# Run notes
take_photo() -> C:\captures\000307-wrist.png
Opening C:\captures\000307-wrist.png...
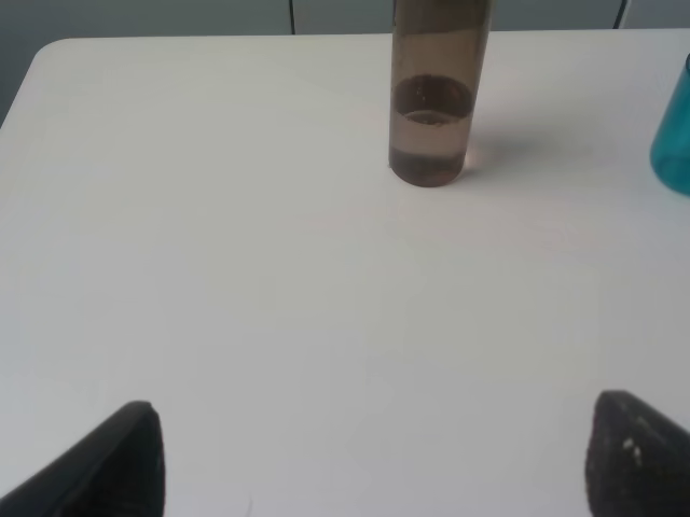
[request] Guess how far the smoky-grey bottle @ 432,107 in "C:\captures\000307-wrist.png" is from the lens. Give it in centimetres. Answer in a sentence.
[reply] From the lens, the smoky-grey bottle @ 432,107 in "C:\captures\000307-wrist.png" is about 45.7 cm away.
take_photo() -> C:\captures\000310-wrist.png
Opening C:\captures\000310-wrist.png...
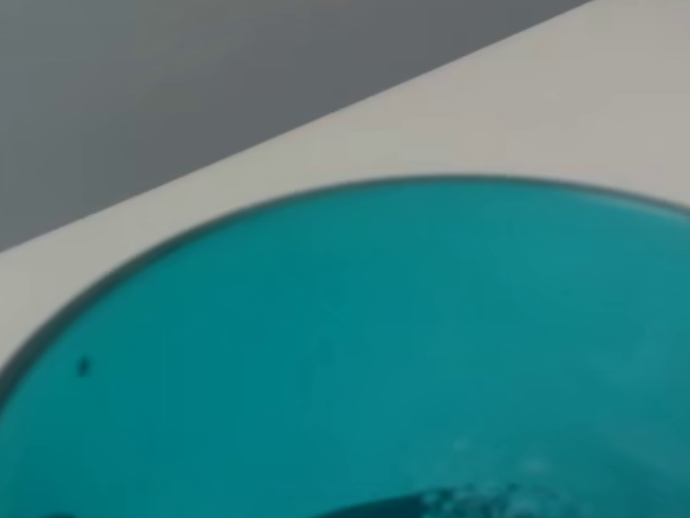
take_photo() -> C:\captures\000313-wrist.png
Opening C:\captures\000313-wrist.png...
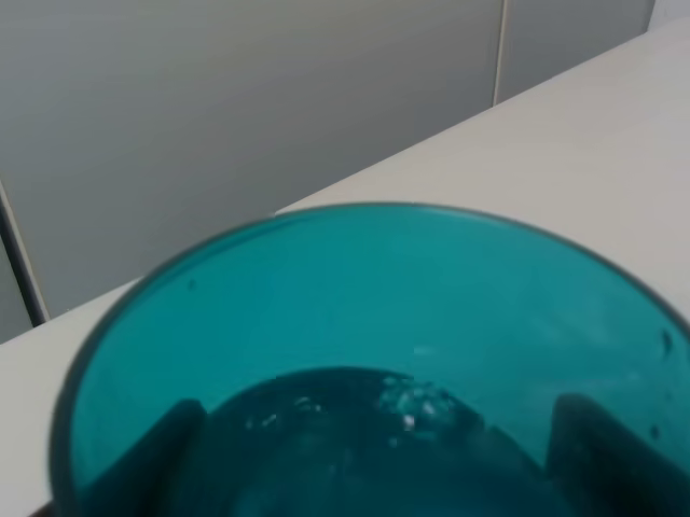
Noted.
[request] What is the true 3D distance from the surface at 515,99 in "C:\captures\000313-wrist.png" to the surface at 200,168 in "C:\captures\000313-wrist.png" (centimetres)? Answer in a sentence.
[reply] The vector from the surface at 515,99 in "C:\captures\000313-wrist.png" to the surface at 200,168 in "C:\captures\000313-wrist.png" has a length of 19.6 cm.
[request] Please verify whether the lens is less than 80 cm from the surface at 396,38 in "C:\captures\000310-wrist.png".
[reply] yes
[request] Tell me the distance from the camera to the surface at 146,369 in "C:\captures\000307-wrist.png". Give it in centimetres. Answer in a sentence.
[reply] The depth of the surface at 146,369 in "C:\captures\000307-wrist.png" is 40.1 cm.
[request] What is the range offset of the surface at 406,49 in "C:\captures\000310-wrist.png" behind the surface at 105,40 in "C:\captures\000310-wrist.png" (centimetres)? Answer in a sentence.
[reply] Taking the surface at 105,40 in "C:\captures\000310-wrist.png" as the reference, the surface at 406,49 in "C:\captures\000310-wrist.png" is farther away by 9.1 cm.
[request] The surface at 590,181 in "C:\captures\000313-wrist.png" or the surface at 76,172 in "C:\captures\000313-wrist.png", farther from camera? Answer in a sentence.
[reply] Of the surface at 590,181 in "C:\captures\000313-wrist.png" and the surface at 76,172 in "C:\captures\000313-wrist.png", the one farther from the camera is the surface at 76,172 in "C:\captures\000313-wrist.png".
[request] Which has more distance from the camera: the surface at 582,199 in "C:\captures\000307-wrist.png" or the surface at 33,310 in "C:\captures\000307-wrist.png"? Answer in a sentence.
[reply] Measured from the camera, the farther of the surface at 33,310 in "C:\captures\000307-wrist.png" and the surface at 582,199 in "C:\captures\000307-wrist.png" is the surface at 582,199 in "C:\captures\000307-wrist.png".
